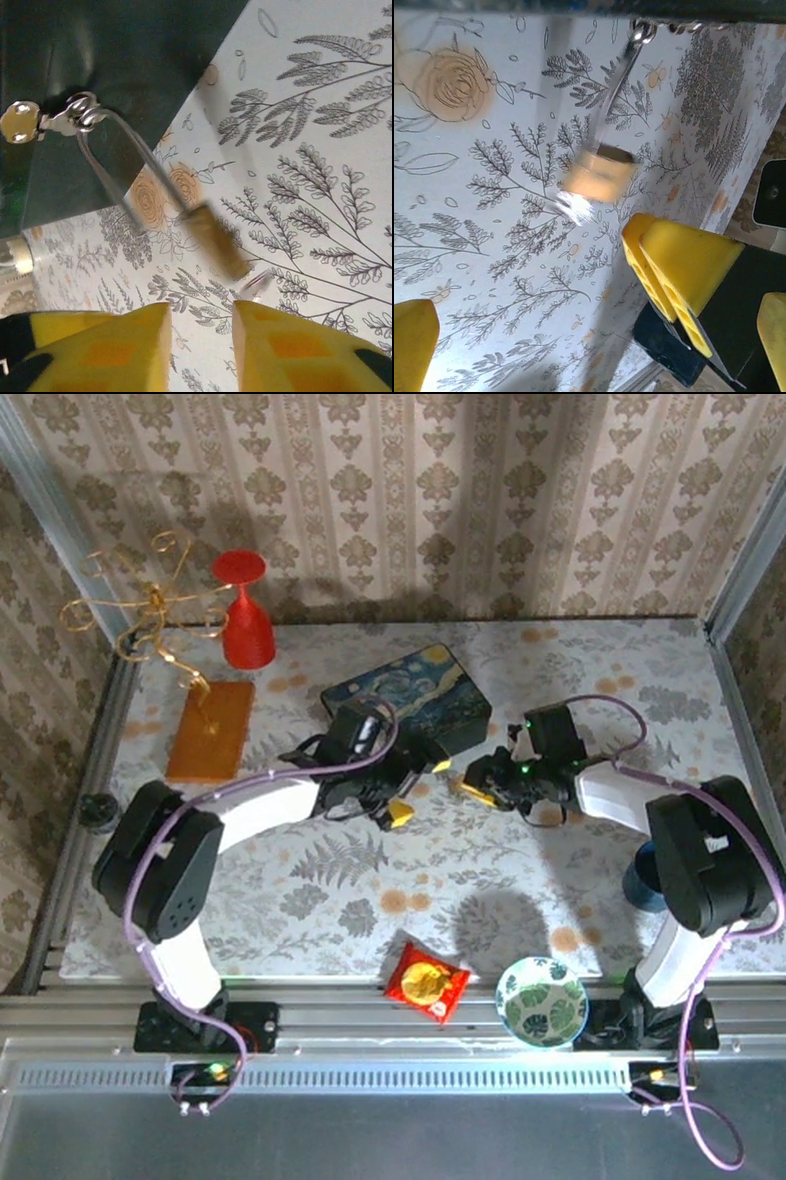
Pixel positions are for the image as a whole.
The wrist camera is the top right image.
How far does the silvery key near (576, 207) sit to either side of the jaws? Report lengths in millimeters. left 12
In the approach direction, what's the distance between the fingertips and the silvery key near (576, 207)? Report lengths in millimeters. 115
